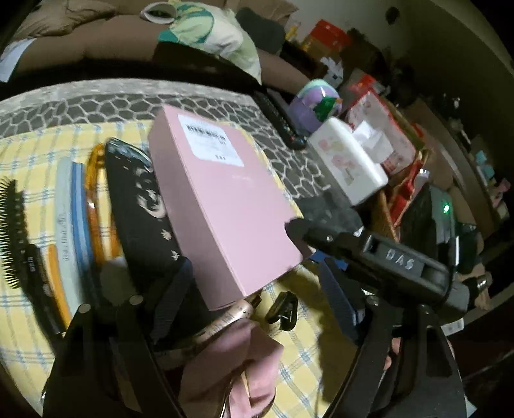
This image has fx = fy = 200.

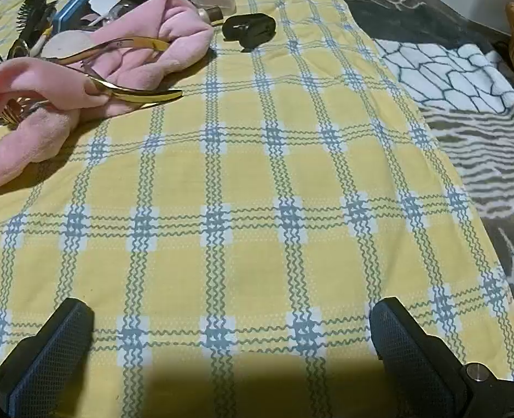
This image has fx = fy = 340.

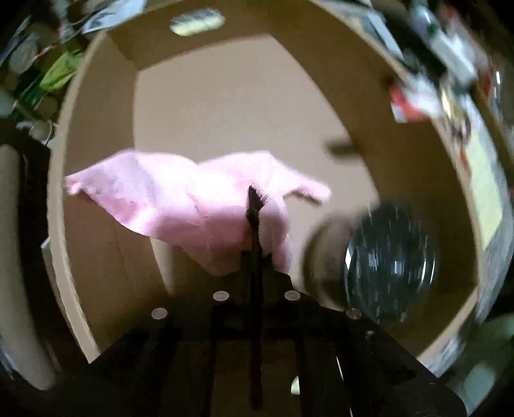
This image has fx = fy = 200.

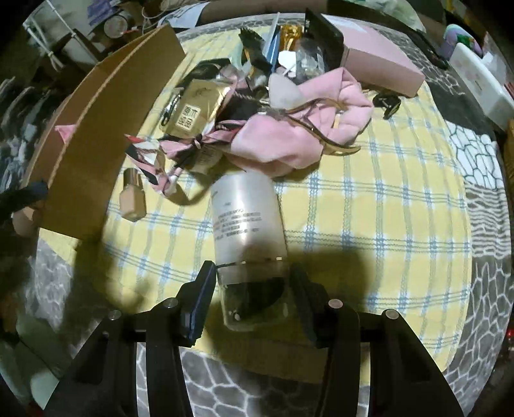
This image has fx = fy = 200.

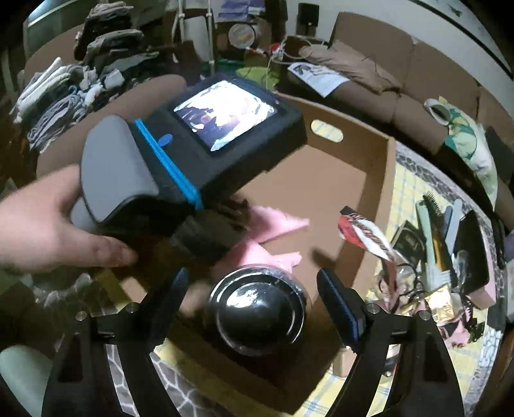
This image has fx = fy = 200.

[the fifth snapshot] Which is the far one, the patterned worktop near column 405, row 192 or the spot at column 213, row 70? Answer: the spot at column 213, row 70
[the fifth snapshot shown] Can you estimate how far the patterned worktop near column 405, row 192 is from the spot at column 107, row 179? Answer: 42.6 cm
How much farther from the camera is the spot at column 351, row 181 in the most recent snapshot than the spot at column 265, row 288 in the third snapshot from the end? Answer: 21.0 cm
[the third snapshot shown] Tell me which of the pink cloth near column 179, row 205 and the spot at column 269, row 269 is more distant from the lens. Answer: the pink cloth near column 179, row 205
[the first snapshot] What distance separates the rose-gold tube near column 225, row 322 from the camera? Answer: 13.1 cm
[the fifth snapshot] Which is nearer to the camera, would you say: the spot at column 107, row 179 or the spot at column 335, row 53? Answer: the spot at column 107, row 179
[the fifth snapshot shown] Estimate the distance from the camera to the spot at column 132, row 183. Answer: 6.3 cm
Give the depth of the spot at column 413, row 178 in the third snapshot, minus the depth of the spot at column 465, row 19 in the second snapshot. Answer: -15.8 cm
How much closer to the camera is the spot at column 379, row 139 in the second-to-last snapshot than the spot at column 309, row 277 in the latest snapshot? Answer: 5.5 cm
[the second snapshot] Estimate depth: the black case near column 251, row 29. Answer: 20.3 cm
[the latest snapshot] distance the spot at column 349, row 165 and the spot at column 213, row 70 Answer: 110.6 cm
